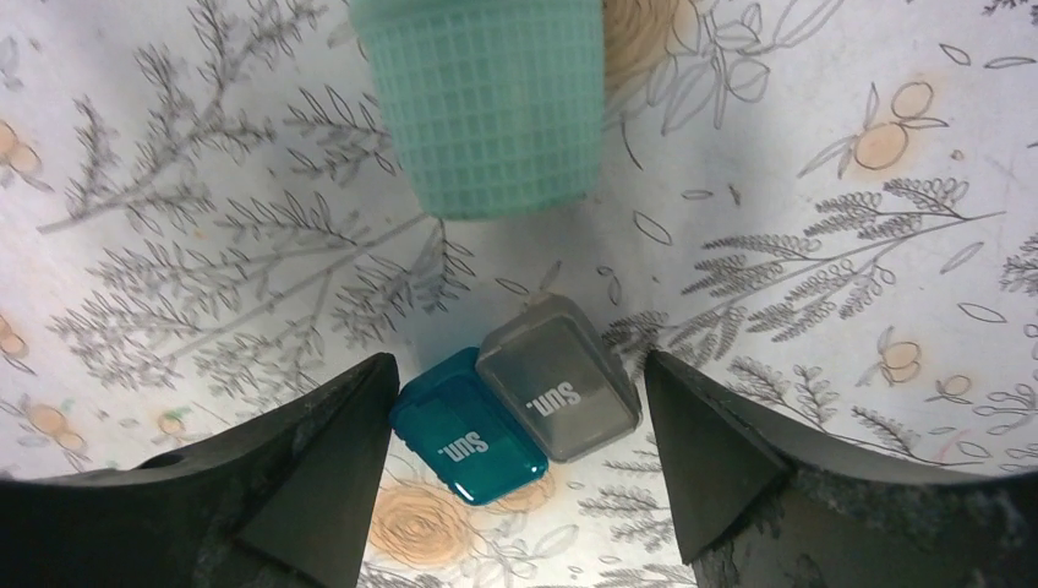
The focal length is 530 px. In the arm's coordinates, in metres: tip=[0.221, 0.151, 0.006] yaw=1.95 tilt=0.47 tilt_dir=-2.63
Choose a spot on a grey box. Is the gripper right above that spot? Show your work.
Grey box: pixel (550, 368)
Spot straight below the gripper: (521, 365)
Gap right in the picture ~ 0.009 m
Gap up in the picture ~ 0.012 m
Picture right, in the arm's axes = (cos(yaw), sin(yaw)) = (cos(1.95), sin(1.95)) = (-0.370, 0.929)
Picture up, in the arm's axes = (-sin(yaw), cos(yaw)) = (-0.929, -0.370)
Move = gap right * picture right + gap up * picture up = 0.009 * (-0.370, 0.929) + 0.012 * (-0.929, -0.370) = (-0.014, 0.004) m
Target = tip + move = (0.221, 0.151) + (-0.014, 0.004) = (0.207, 0.155) m
Length of the move = sqrt((-0.014)**2 + 0.004**2) = 0.015 m
Lined up (within 0.02 m)? 0.015 < 0.02, so yes
